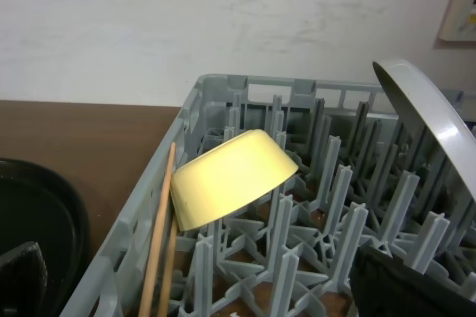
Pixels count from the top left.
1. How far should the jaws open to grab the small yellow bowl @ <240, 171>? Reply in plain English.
The true width of the small yellow bowl @ <240, 171> is 5.0 cm.
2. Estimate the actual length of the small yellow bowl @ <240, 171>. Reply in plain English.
The overall length of the small yellow bowl @ <240, 171> works out to 10.1 cm.
